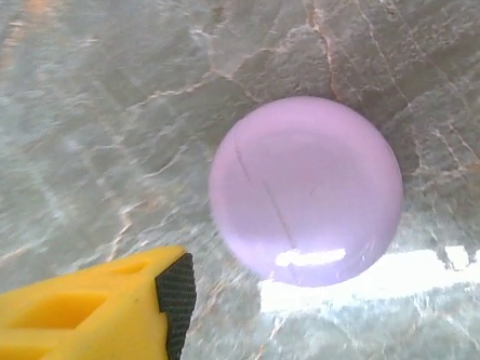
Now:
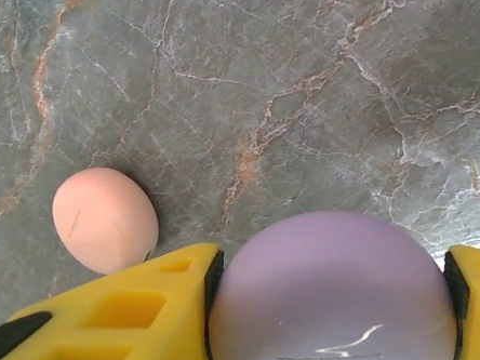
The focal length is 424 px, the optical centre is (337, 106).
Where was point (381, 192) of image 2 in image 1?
[202, 29]
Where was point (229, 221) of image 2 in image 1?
[7, 70]
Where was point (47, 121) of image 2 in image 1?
out of view
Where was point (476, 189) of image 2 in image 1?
[311, 26]
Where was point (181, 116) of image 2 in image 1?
out of view
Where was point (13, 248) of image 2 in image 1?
out of view
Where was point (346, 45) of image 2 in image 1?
out of view
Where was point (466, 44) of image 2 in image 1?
out of view
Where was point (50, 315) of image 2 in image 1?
on the gripper
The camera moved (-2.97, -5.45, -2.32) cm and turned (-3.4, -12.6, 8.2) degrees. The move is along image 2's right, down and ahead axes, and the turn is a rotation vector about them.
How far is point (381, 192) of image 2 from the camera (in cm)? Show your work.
Match in image 1: (202, 29)
Lens distortion: small
Without the rotation = (202, 29) rotated by (3.4, 12.6, -8.2) degrees = (287, 20)
Parallax in y = 20 - 192 = -172 px
Pixels from centre = 20 - 106 = -86 px
Depth = (focal length · move down - pixels from centre · move ahead) / parallax = (424 · (-5.45) - (-86) · (-2.32)) / (-172) = (-2310.8 - 199.52) / (-172) = -2510.32 / (-172) = 14.6 cm
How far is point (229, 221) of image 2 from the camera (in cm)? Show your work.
Match in image 1: (7, 70)
Lens distortion: small
Without the rotation = (7, 70) rotated by (3.4, 12.6, -8.2) degrees = (133, 86)
Parallax in y = 86 - 221 = -135 px
Pixels from centre = 86 - 106 = -20 px
Depth = (focal length · move down - pixels from centre · move ahead) / parallax = (424 · (-5.45) - (-20) · (-2.32)) / (-135) = (-2310.8 - 46.4) / (-135) = -2357.2 / (-135) = 17.5 cm
